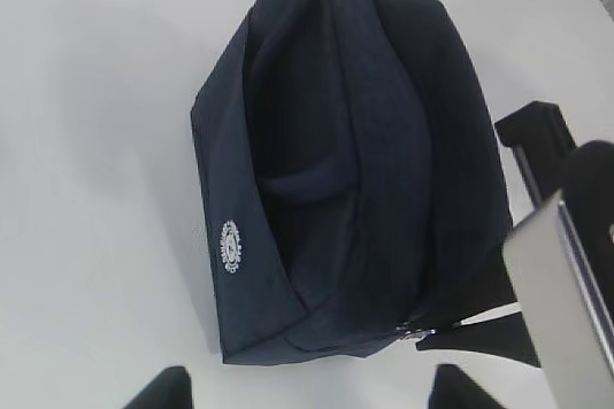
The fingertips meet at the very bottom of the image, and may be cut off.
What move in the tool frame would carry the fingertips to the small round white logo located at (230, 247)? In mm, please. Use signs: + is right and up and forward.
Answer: -47, -45, 221
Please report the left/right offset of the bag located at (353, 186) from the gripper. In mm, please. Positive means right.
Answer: 20
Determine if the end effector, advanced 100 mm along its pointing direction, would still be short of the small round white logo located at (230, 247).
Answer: Yep.
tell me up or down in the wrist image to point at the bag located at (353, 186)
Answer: up
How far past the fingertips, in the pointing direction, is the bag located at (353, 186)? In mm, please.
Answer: 146
